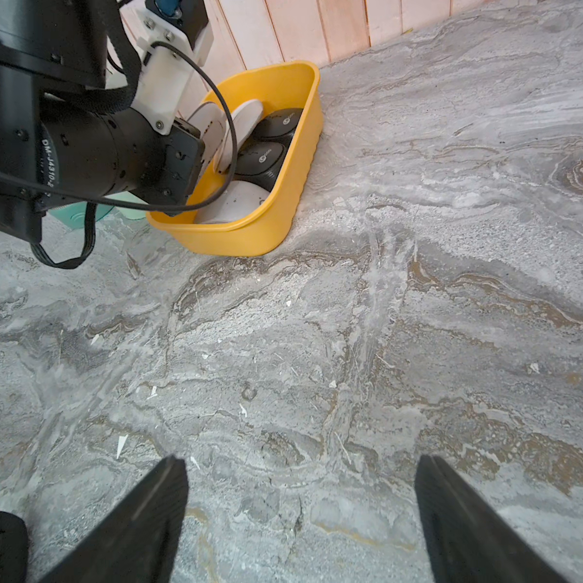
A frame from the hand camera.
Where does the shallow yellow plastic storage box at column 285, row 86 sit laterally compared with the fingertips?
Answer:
Left by 2.8 cm.
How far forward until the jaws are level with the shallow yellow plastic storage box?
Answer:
42.3 cm.
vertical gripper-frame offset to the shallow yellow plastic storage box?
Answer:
Up by 11.7 cm.
